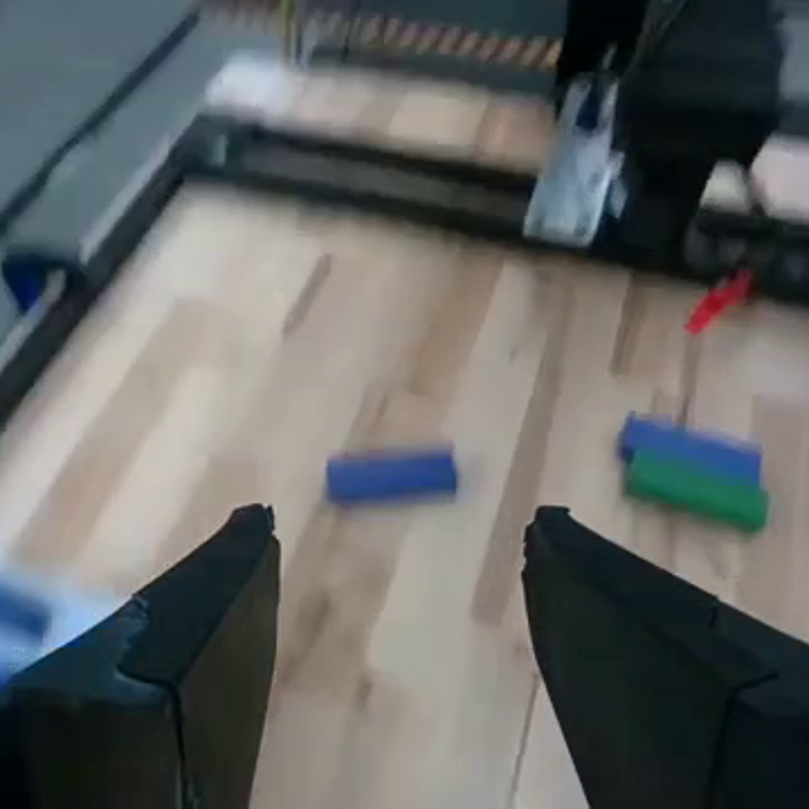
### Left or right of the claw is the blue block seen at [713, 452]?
right

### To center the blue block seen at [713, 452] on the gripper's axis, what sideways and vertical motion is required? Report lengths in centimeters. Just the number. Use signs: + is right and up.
[20.5, -10.9]

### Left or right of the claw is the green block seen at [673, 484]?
right

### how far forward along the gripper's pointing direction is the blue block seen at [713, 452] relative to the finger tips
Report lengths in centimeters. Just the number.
28.7

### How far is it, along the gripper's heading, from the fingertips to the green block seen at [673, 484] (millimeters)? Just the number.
273

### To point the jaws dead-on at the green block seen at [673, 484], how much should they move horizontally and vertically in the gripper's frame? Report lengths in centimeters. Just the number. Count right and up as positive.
[17.7, -12.2]

